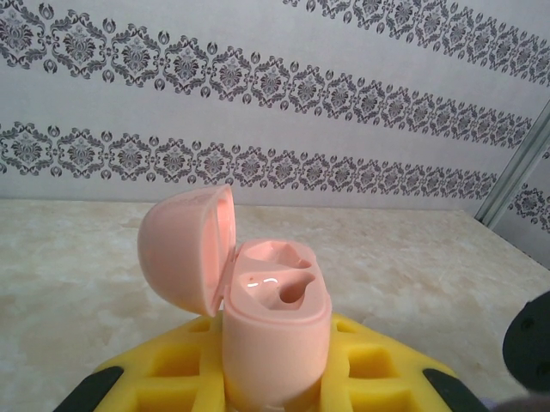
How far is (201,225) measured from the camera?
0.197ft

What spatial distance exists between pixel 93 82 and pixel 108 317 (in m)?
0.28

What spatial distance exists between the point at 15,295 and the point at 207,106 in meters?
0.31

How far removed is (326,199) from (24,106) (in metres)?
0.47

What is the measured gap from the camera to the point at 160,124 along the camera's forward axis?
457 mm

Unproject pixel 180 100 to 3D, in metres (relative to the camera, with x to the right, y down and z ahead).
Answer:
(-0.119, -0.144, 0.450)

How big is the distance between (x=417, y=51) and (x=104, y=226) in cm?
53.6

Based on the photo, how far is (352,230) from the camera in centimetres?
59.1

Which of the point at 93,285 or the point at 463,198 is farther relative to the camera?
the point at 463,198

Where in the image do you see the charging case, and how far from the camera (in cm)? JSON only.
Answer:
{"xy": [275, 344], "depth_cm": 5.5}

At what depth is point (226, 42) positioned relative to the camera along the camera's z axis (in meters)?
0.43

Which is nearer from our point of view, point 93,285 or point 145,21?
point 93,285

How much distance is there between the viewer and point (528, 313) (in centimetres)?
15.5

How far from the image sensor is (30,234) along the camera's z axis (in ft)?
1.29

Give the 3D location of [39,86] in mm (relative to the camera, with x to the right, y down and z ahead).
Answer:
(-266, -142, 386)

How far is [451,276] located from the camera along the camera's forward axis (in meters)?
0.54

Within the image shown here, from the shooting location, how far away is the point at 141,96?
43.1 centimetres

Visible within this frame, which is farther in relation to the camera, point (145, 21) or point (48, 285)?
point (145, 21)
